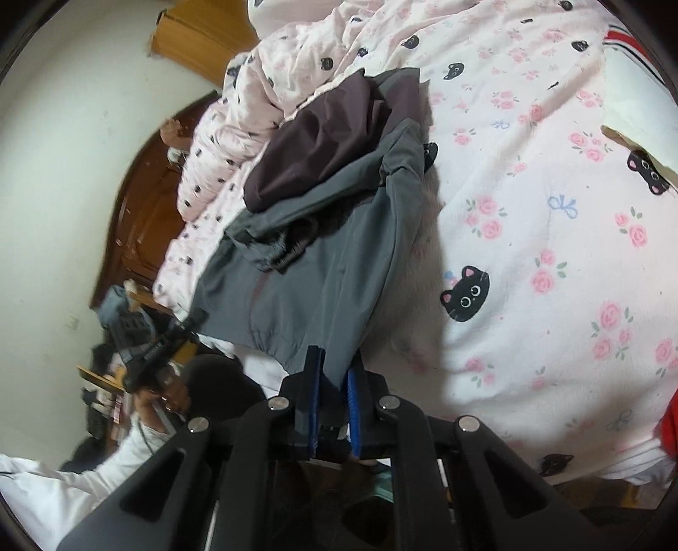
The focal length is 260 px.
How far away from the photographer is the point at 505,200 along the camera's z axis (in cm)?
12.4

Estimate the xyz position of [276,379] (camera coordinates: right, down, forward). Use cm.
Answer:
(-7.5, 12.7, 32.9)

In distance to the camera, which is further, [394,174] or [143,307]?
[143,307]

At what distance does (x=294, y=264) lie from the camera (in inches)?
9.09

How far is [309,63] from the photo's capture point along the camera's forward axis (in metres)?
0.41

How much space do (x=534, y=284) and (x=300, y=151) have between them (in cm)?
23.1

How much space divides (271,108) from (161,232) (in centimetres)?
117.5

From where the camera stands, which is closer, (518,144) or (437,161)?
(518,144)

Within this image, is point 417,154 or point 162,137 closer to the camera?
point 417,154

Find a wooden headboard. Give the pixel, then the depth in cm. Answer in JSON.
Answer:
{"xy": [140, 220], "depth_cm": 124.3}

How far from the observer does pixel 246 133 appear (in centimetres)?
66.1

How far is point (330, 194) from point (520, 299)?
0.15m

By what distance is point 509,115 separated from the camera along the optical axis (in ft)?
0.44

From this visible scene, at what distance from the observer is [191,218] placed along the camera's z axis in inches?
39.82

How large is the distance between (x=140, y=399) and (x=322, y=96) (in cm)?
51.5

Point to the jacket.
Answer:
(322, 271)

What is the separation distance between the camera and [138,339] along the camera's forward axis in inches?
12.69

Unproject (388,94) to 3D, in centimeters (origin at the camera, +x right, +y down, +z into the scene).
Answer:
(6.3, -21.4, 23.1)

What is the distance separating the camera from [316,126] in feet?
0.83
